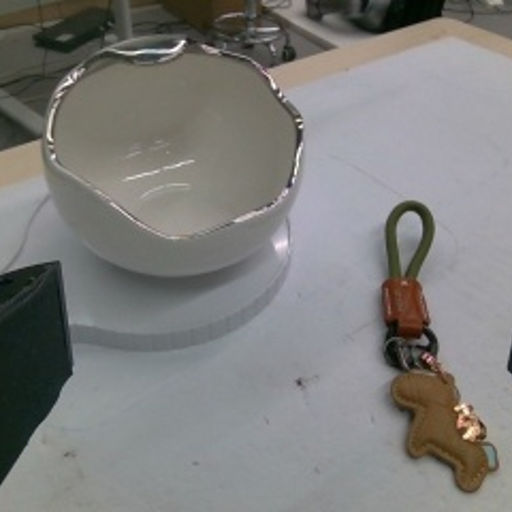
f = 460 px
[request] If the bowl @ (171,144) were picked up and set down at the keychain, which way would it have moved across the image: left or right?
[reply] right
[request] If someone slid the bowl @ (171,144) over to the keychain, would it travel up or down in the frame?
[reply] down
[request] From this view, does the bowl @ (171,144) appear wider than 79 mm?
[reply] yes
